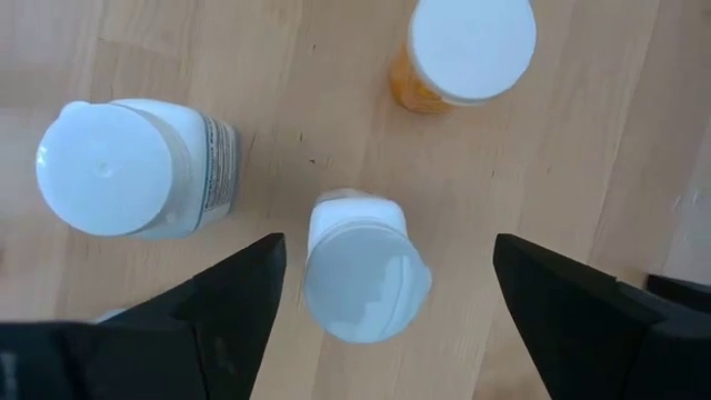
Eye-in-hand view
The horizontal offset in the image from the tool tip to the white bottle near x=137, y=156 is 0.073 metres left.
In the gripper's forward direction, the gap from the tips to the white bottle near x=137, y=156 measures 0.005 metres.
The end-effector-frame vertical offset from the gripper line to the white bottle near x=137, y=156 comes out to 0.031 metres up.
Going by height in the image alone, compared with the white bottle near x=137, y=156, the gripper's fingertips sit lower.
